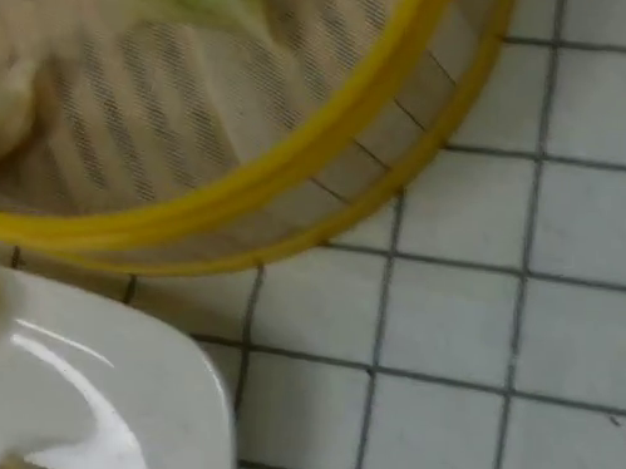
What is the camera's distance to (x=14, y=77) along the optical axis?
0.418m

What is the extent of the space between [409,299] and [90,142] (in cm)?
12.2

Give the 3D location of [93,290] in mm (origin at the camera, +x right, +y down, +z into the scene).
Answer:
(-78, 20, 422)

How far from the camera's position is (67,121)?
41.3 centimetres

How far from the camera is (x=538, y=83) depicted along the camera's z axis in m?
0.399

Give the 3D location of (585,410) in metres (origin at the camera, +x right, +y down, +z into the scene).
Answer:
(0.091, 0.059, 0.373)

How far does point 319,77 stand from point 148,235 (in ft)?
0.281

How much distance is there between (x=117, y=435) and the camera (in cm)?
40.5

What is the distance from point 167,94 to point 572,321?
0.524 ft

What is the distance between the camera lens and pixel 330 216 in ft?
1.245

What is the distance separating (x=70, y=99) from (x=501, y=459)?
195 millimetres

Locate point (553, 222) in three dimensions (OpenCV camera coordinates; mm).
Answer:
(83, -5, 389)

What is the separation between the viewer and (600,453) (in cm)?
36.9

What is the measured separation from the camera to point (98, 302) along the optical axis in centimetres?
40.3

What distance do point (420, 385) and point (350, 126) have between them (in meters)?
0.105

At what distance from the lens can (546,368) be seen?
14.95 inches

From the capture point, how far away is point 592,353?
376 millimetres

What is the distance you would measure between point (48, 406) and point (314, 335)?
96 mm
